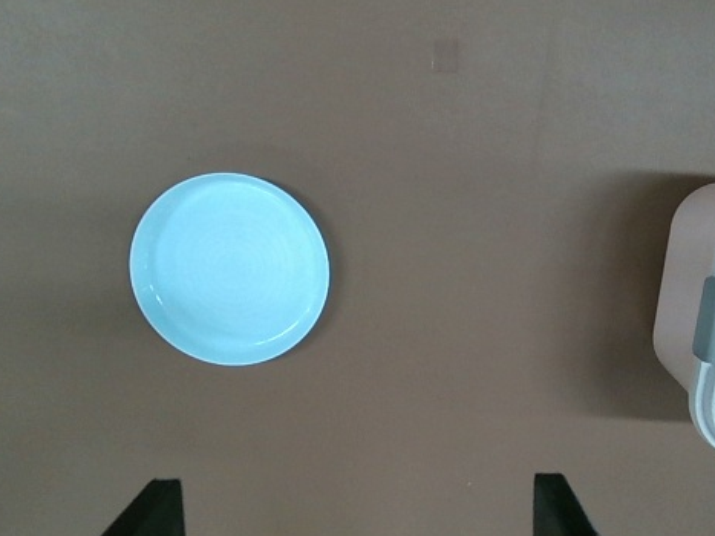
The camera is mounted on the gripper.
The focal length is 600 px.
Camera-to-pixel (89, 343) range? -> 605 millimeters
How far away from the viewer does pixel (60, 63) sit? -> 548 millimeters
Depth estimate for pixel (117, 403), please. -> 618 millimeters
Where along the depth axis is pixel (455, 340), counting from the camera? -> 590 millimeters
